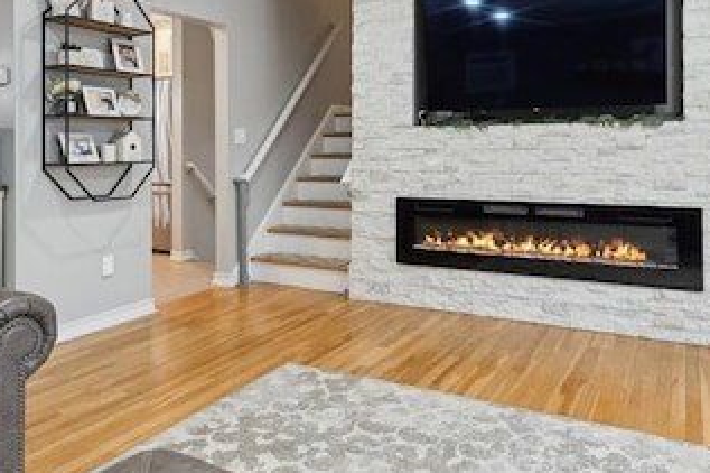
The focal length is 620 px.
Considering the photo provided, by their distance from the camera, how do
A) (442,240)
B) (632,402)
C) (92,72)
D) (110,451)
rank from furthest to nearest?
(442,240)
(92,72)
(632,402)
(110,451)

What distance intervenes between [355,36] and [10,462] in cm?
357

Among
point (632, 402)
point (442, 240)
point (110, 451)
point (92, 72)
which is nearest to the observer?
point (110, 451)

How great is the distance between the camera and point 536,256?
160 inches

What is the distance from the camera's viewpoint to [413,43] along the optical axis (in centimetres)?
426

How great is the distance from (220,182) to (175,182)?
159 cm

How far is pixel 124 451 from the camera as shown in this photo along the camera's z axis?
2383 millimetres

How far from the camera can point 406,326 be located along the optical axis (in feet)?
13.2

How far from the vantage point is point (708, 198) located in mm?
3520

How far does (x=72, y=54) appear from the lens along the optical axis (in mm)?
3437

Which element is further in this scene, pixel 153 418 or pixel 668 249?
pixel 668 249

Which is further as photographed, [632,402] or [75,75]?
[75,75]

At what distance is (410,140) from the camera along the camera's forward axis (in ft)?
14.3

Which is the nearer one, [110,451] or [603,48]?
[110,451]

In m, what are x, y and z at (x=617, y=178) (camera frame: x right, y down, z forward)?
(1.59, -0.37, 3.74)

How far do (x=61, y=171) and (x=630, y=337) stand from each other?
3.52 metres

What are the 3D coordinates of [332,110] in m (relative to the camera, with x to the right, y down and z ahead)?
(-0.23, -1.30, 6.14)

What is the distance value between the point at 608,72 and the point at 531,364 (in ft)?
5.91

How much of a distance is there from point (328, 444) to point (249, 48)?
3594 millimetres

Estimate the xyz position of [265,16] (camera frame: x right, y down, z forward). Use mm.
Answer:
(-790, -1940, 5185)

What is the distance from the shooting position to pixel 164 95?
21.4 ft

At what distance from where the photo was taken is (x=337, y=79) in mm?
6391

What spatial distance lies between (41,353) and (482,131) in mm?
3069
